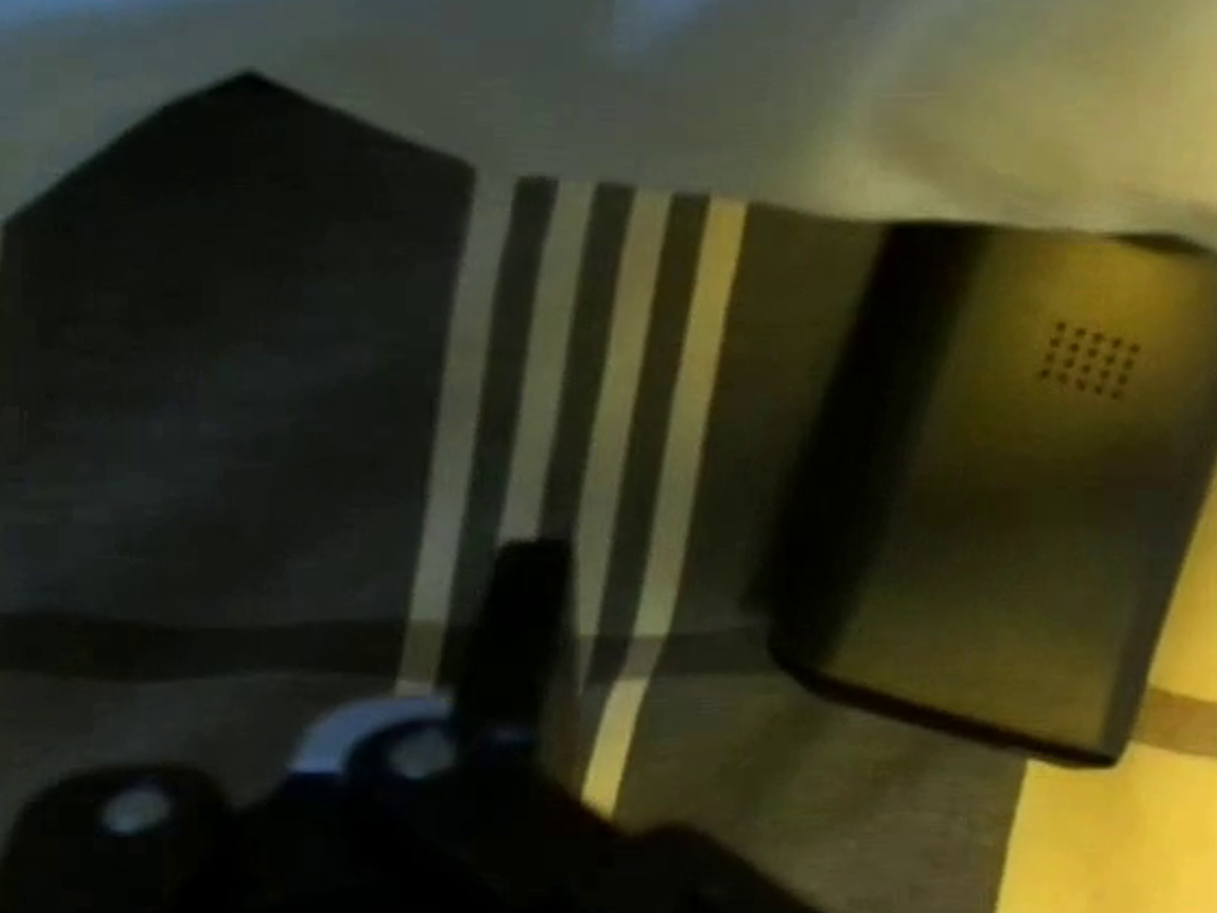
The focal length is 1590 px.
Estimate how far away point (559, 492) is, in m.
0.217
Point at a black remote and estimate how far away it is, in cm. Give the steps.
Location: (1035, 524)
Endpoints: (824, 408), (1191, 531)
Span in pixels = sqrt((1191 - 824)^2 + (531 - 408)^2) = 387 px
True span ≈ 5.1 cm
Depth = focal length * true span / span in pixels = 1590 * 5.1 / 387 = 21.0 cm
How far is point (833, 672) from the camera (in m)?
0.211
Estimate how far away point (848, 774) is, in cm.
23.1
